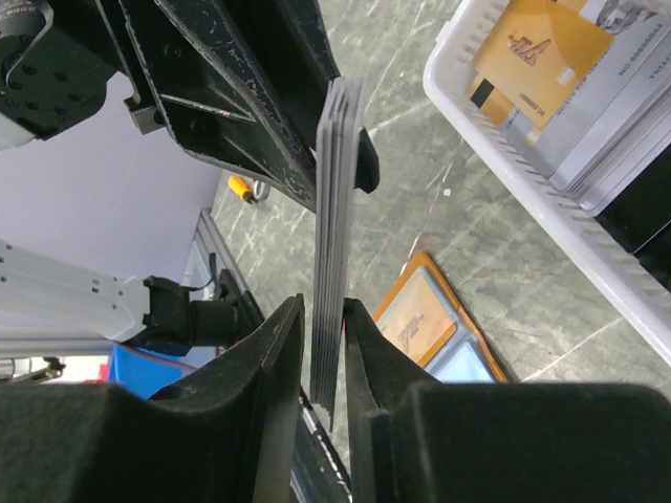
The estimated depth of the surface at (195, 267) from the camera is 33 in.
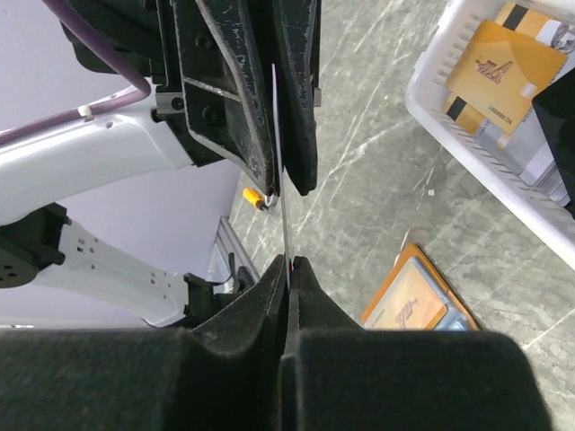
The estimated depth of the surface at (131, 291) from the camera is 19 in.
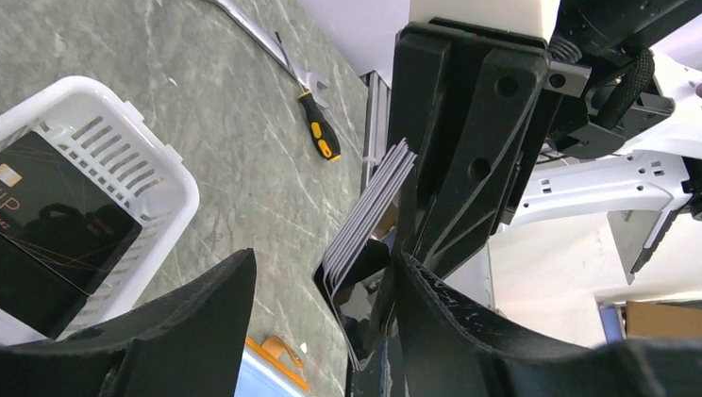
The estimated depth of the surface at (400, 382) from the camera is 20 in.
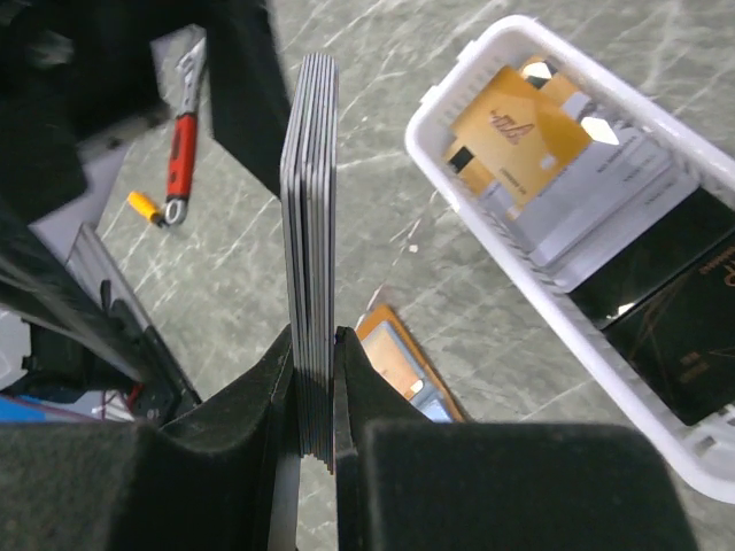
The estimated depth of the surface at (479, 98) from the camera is 13 in.
